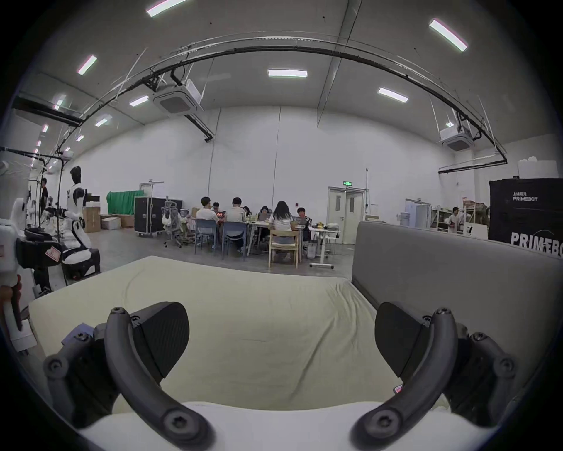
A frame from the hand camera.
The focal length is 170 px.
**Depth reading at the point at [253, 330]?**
2 ft.

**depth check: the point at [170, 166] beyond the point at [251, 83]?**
Yes.

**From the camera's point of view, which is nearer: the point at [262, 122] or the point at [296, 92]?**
The point at [296, 92].

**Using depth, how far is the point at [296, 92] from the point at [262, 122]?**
6 ft.

